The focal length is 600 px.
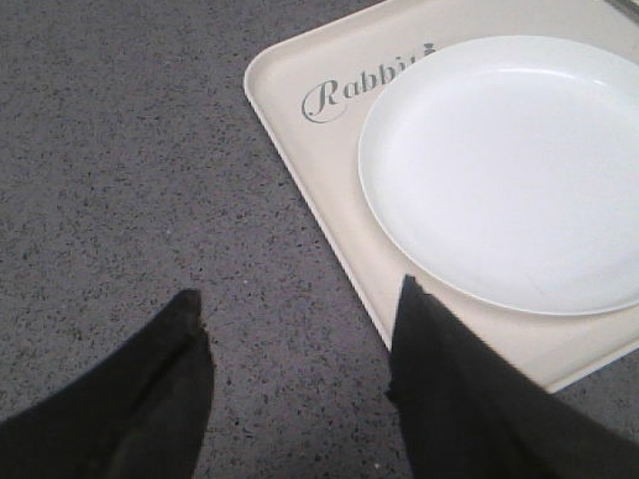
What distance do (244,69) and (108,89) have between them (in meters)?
0.094

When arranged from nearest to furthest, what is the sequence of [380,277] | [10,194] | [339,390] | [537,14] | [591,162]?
[339,390] → [380,277] → [591,162] → [10,194] → [537,14]

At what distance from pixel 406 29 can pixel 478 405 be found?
367mm

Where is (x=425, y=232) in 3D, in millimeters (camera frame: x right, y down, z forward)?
(57, -4, 325)

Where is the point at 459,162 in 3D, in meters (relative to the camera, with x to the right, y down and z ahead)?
(0.080, -0.044, 0.347)

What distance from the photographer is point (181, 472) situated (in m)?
0.100

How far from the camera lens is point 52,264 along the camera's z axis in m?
0.339

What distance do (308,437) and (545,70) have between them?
0.257 m

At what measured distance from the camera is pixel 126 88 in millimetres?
406

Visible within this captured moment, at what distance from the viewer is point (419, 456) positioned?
10.9 cm

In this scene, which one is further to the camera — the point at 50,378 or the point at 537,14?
the point at 537,14

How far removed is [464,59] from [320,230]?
0.143m

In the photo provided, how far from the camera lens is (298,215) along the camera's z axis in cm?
34.2

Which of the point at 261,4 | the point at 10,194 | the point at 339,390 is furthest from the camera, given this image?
the point at 261,4

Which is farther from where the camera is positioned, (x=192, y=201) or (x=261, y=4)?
(x=261, y=4)

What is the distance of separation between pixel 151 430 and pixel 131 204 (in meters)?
0.290

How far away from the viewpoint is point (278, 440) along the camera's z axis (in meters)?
0.282

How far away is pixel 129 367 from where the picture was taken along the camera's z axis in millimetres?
87

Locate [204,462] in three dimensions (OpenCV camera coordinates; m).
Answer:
(-0.052, 0.099, 0.280)

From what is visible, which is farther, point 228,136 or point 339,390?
point 228,136

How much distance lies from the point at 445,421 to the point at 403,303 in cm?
3.1

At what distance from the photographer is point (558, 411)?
80mm

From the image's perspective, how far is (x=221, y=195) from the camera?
0.353 m
